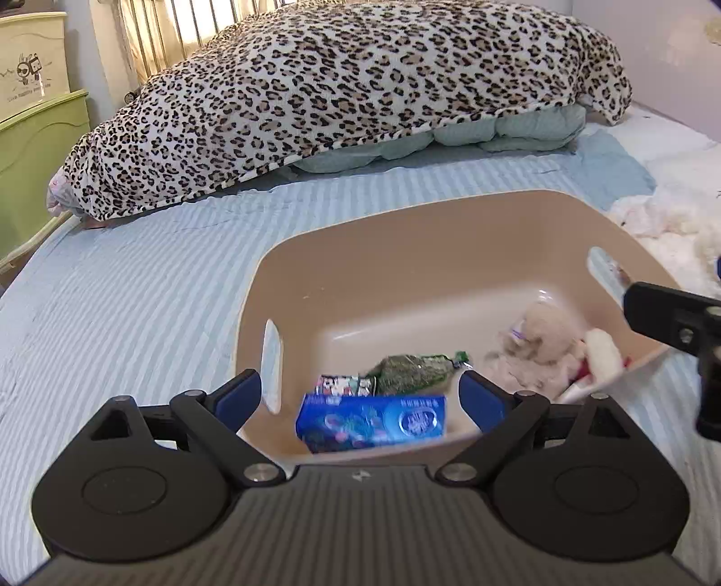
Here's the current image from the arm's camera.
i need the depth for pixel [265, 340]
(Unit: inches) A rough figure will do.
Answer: 10
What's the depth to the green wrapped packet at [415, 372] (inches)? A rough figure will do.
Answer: 10
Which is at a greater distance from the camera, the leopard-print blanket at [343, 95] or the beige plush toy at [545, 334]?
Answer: leopard-print blanket
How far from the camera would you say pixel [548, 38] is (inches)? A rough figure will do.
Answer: 18
